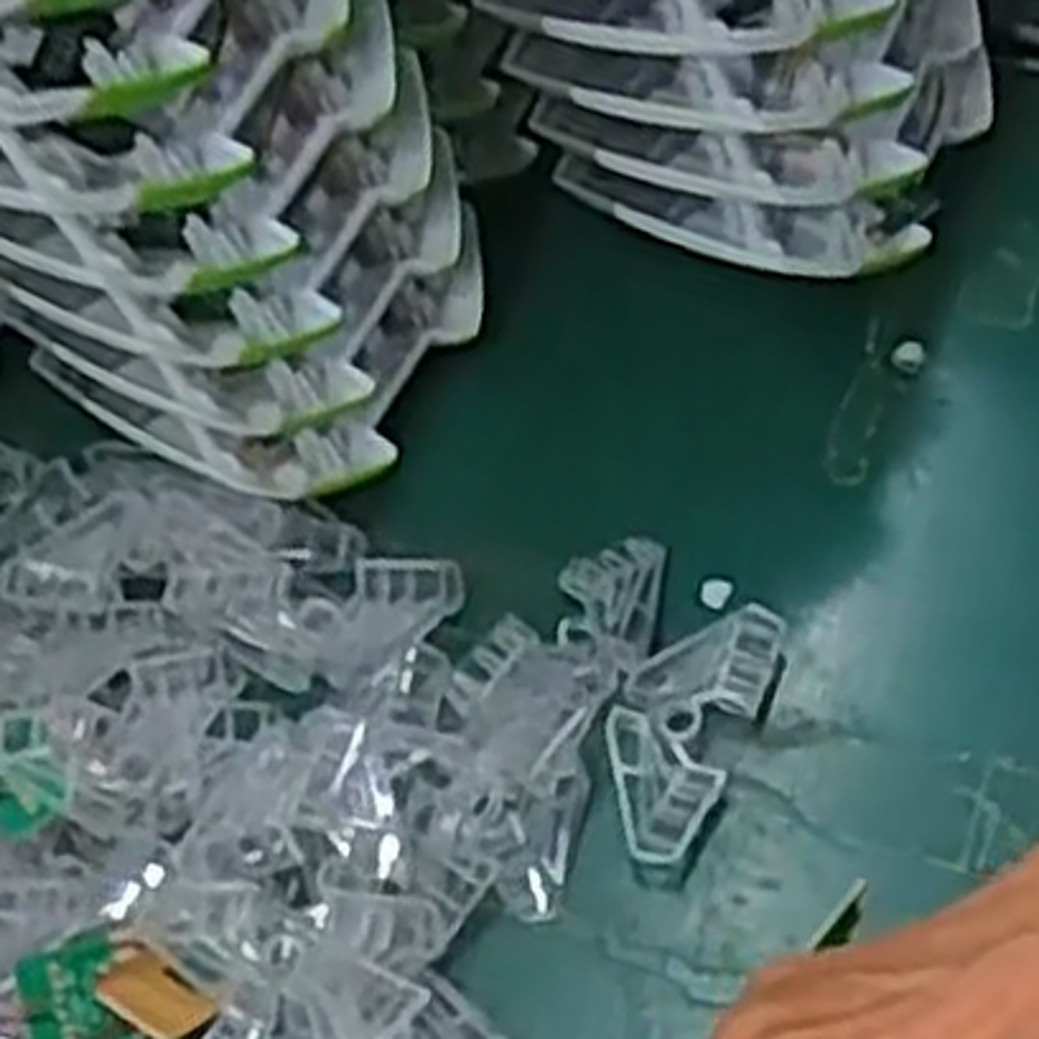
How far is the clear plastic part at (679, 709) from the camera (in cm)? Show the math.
Opposite edges: (760, 604), (638, 865)
True span ≈ 6.7 cm
Span in the image = sqrt((760 - 638)^2 + (865 - 604)^2) = 288 px
Focal length ≈ 1820 px
Distance = focal length * true span / span in the image = 1820 * 6.7 / 288 = 42.3 cm
